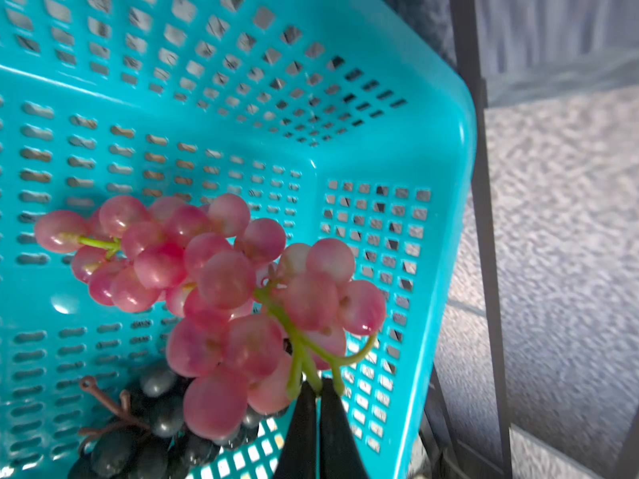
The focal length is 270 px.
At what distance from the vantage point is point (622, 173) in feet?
0.41

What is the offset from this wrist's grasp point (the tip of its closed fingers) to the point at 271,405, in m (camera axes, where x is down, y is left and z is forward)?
(0.002, 0.014, -0.005)

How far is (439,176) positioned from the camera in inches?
5.98

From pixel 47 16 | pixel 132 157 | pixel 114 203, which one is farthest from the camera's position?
pixel 132 157

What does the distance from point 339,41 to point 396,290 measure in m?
0.13

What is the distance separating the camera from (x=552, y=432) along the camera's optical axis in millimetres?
277

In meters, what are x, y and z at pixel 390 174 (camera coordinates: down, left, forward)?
(-0.039, -0.045, 0.172)

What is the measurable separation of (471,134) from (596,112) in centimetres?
4.7

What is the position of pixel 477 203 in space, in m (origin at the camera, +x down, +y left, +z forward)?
(-0.023, -0.105, 0.181)

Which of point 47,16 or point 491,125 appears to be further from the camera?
point 491,125

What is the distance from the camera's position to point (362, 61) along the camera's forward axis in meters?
0.11

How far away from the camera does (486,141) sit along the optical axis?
6.06 inches

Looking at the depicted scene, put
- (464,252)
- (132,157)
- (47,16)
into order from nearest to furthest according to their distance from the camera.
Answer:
(47,16) < (132,157) < (464,252)

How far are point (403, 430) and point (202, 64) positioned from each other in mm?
211

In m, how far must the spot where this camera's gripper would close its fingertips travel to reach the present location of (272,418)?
0.14

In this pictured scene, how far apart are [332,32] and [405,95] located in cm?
5.0

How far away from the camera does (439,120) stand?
5.56 inches

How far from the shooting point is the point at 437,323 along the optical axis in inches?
6.28

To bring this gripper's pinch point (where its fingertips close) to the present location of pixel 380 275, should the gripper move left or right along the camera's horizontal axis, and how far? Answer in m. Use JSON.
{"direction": "right", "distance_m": 0.043}

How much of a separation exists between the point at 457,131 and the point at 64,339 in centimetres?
22.7

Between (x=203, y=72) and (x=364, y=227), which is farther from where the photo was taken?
(x=364, y=227)

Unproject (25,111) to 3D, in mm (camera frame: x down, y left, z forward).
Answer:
(-52, 127, 113)

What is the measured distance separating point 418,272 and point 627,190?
10.0 cm

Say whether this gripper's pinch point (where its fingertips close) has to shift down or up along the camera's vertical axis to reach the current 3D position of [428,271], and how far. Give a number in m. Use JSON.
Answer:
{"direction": "up", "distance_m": 0.033}

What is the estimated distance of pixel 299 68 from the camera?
0.12m

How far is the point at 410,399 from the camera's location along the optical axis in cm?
16.3

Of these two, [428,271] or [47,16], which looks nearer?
[47,16]
